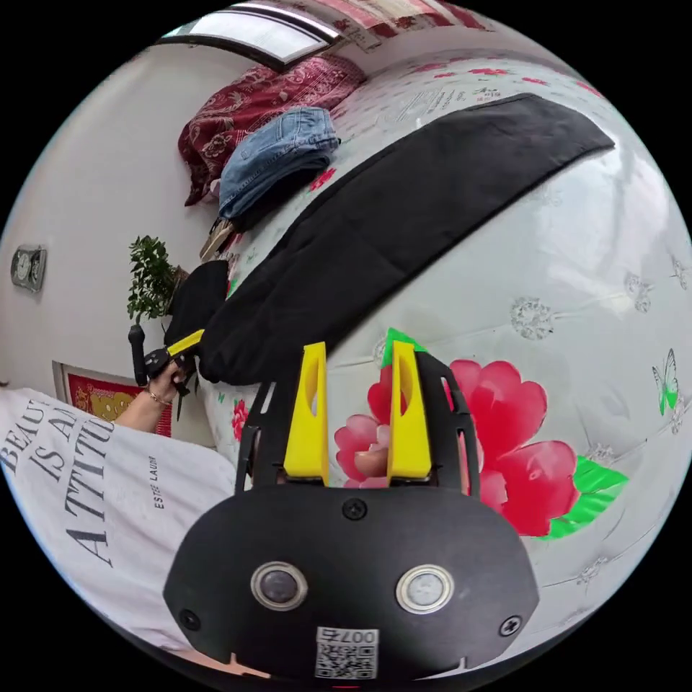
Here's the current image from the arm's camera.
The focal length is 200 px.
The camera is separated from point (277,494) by 4.7 cm.
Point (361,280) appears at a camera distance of 20.9 cm.
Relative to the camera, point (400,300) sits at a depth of 19.7 cm.
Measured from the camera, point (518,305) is 12.5 cm away.
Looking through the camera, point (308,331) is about 23.2 cm away.
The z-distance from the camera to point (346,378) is 21.9 cm.
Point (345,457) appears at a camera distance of 19.8 cm.
